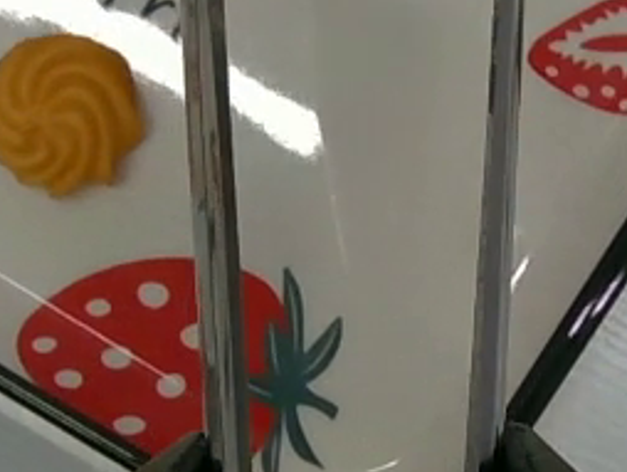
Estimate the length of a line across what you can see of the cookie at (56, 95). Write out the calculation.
Physical size ≈ 4.0 cm
Opposite edges: (41, 38), (80, 188)
Size in pixels = √((80 - 41)² + (188 - 38)²) = 155 px
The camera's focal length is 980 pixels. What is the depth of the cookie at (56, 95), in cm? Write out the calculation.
Distance = focal length × physical size / size in pixels = 980 × 4.0 / 155 = 25.3 cm
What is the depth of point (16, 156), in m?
0.258
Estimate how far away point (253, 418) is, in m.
0.270
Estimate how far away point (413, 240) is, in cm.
25.7
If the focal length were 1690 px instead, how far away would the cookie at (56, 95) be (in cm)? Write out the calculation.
Distance = focal length × physical size / size in pixels = 1690 × 4.0 / 155 = 43.6 cm
